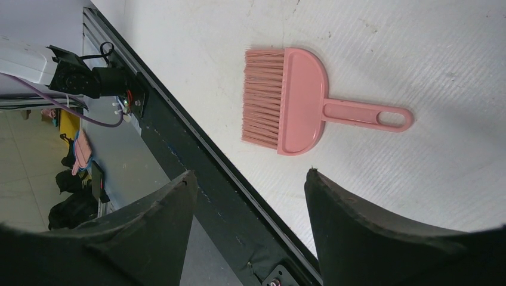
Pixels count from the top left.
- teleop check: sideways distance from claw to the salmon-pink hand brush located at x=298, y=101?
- From here, 51 mm right.
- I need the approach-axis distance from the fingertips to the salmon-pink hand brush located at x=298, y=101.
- Roughly 135 mm ahead of the tips.
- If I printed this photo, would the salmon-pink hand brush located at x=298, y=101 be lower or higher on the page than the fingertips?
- In the photo, the salmon-pink hand brush located at x=298, y=101 appears higher than the fingertips.
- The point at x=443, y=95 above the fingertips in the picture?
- Yes.
